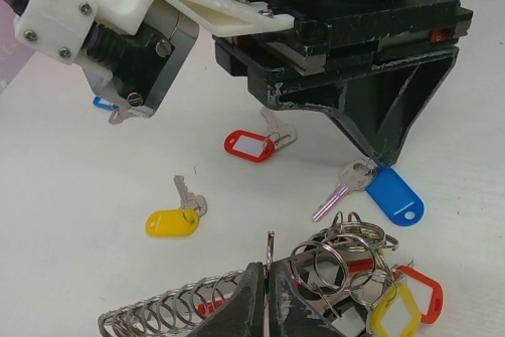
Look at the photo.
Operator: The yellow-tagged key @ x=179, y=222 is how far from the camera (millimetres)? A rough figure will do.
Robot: Close to 294 mm.
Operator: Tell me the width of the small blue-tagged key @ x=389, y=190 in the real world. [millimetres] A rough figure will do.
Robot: About 22 mm.
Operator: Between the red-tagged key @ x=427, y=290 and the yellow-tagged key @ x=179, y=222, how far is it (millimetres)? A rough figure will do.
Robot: They're about 180 mm apart.
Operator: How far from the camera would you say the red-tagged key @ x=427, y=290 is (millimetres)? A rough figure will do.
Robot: 196 mm, roughly.
